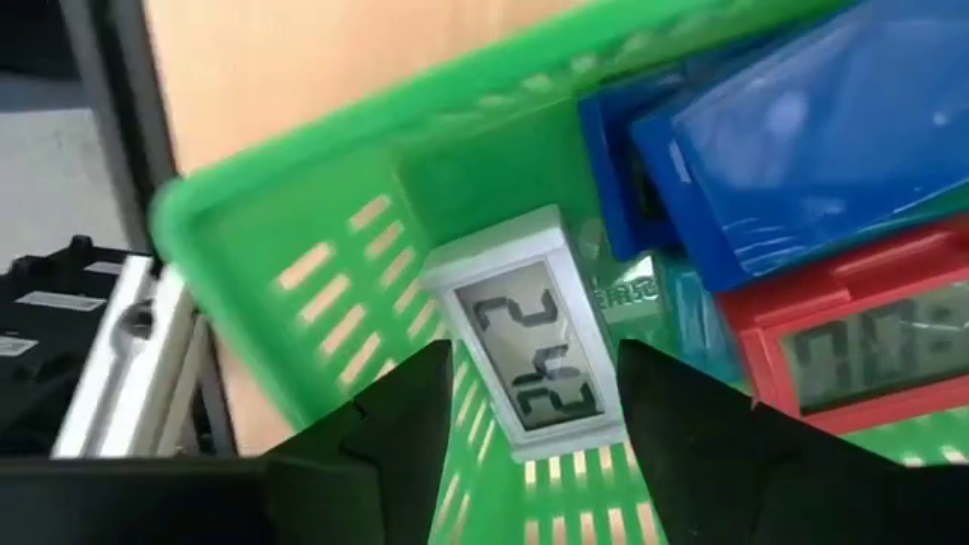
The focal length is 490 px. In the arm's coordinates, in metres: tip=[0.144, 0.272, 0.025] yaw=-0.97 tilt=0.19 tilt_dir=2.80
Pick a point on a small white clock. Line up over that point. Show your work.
Small white clock: pixel (521, 341)
Spot straight below the gripper: (535, 349)
Offset right in the image ≈ -0.004 m
Offset up in the image ≈ 0.001 m
Image right, in the arm's axes = (cos(yaw), sin(yaw)) = (cos(-0.97), sin(-0.97)) = (0.565, -0.825)
Image up, in the arm's axes = (-sin(yaw), cos(yaw)) = (0.825, 0.565)
Move = offset right × image right + offset up × image up = -0.004 × (0.565, -0.825) + 0.001 × (0.825, 0.565) = (-0.001, 0.004) m
Goal = tip + move = (0.144, 0.272) + (-0.001, 0.004) = (0.143, 0.276) m
Length of the move = √((-0.001)² + 0.004²) = 0.004 m
Lined up to begin with (within 0.02 m)? 0.004 < 0.02, so yes
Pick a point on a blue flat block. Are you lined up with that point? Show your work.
Blue flat block: pixel (819, 137)
Spot straight below the gripper: (535, 349)
Offset right in the image ≈ 0.040 m
Offset up in the image ≈ 0.051 m
Image right, in the arm's axes = (cos(yaw), sin(yaw)) = (cos(-0.97), sin(-0.97)) = (0.565, -0.825)
Image up, in the arm's axes = (-sin(yaw), cos(yaw)) = (0.825, 0.565)
Move = offset right × image right + offset up × image up = 0.040 × (0.565, -0.825) + 0.051 × (0.825, 0.565) = (0.065, -0.004) m
Goal = tip + move = (0.144, 0.272) + (0.065, -0.004) = (0.209, 0.268) m
Length of the move = √(0.065² + (-0.004)²) = 0.065 m
Lined up (within 0.02 m)? 0.065 ≥ 0.02, so no
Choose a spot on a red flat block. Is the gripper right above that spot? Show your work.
Red flat block: pixel (848, 348)
Spot straight below the gripper: (535, 349)
Offset right in the image ≈ 0.057 m
Offset up in the image ≈ 0.013 m
Image right, in the arm's axes = (cos(yaw), sin(yaw)) = (cos(-0.97), sin(-0.97)) = (0.565, -0.825)
Image up, in the arm's axes = (-sin(yaw), cos(yaw)) = (0.825, 0.565)
Move = offset right × image right + offset up × image up = 0.057 × (0.565, -0.825) + 0.013 × (0.825, 0.565) = (0.043, -0.040) m
Goal = tip + move = (0.144, 0.272) + (0.043, -0.040) = (0.187, 0.232) m
Length of the move = √(0.043² + (-0.040)²) = 0.059 m
Lined up (within 0.02 m)? 0.059 ≥ 0.02, so no
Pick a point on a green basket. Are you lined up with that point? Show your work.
Green basket: pixel (303, 259)
Spot straight below the gripper: (535, 349)
Offset right in the image ≈ -0.038 m
Offset up in the image ≈ 0.032 m
Image right, in the arm's axes = (cos(yaw), sin(yaw)) = (cos(-0.97), sin(-0.97)) = (0.565, -0.825)
Image up, in the arm's axes = (-sin(yaw), cos(yaw)) = (0.825, 0.565)
Move = offset right × image right + offset up × image up = -0.038 × (0.565, -0.825) + 0.032 × (0.825, 0.565) = (0.005, 0.049) m
Goal = tip + move = (0.144, 0.272) + (0.005, 0.049) = (0.149, 0.321) m
Length of the move = √(0.005² + 0.049²) = 0.049 m
Lined up (within 0.02 m)? 0.049 ≥ 0.02, so no
